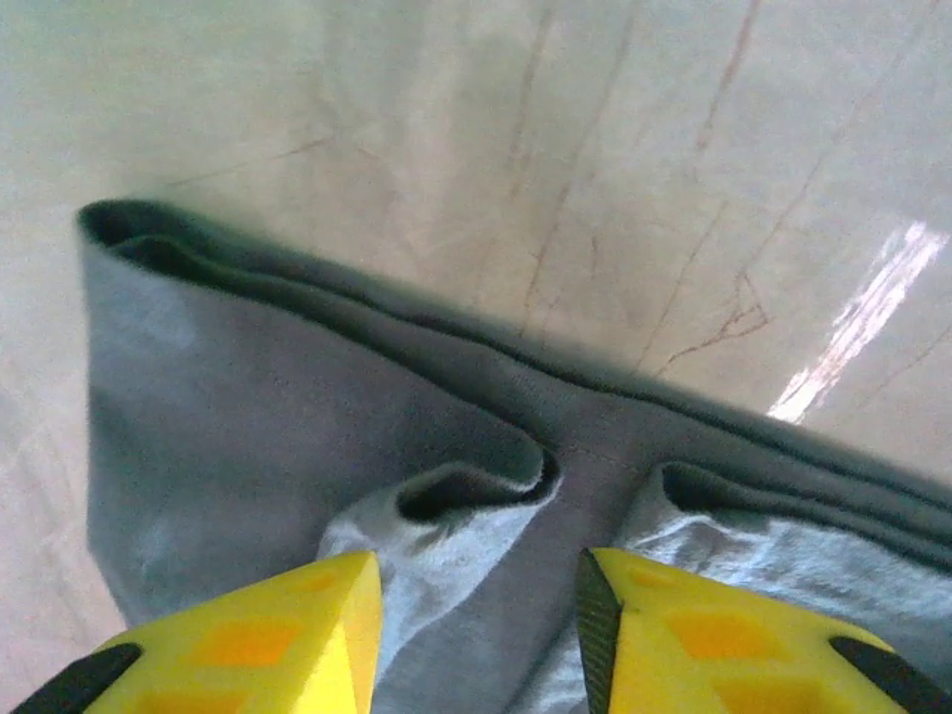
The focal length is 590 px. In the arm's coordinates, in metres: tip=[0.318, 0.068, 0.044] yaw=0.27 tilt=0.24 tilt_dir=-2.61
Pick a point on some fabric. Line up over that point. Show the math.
Fabric: at (460, 491)
Spot straight below the gripper: (496, 514)
Offset right in the image ≈ -0.006 m
Offset up in the image ≈ 0.004 m
Image right, in the arm's axes = (cos(yaw), sin(yaw)) = (cos(0.27), sin(0.27)) = (0.964, 0.267)
Image up, in the arm's axes = (-sin(yaw), cos(yaw)) = (-0.267, 0.964)
Move = offset right × image right + offset up × image up = -0.006 × (0.964, 0.267) + 0.004 × (-0.267, 0.964) = (-0.007, 0.002) m
Goal = tip + move = (0.318, 0.068) + (-0.007, 0.002) = (0.311, 0.070) m
Distance to move = √((-0.007)² + 0.002²) = 0.007 m
Already lined up (within 0.02 m)? 0.007 < 0.02, so yes
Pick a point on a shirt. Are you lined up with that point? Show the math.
Shirt: at (374, 311)
Spot straight below the gripper: (496, 514)
Offset right in the image ≈ -0.026 m
Offset up in the image ≈ 0.031 m
Image right, in the arm's axes = (cos(yaw), sin(yaw)) = (cos(0.27), sin(0.27)) = (0.964, 0.267)
Image up, in the arm's axes = (-sin(yaw), cos(yaw)) = (-0.267, 0.964)
Move = offset right × image right + offset up × image up = -0.026 × (0.964, 0.267) + 0.031 × (-0.267, 0.964) = (-0.033, 0.023) m
Goal = tip + move = (0.318, 0.068) + (-0.033, 0.023) = (0.285, 0.091) m
Distance to move = √((-0.033)² + 0.023²) = 0.040 m
Lined up (within 0.02 m)? 0.040 ≥ 0.02, so no
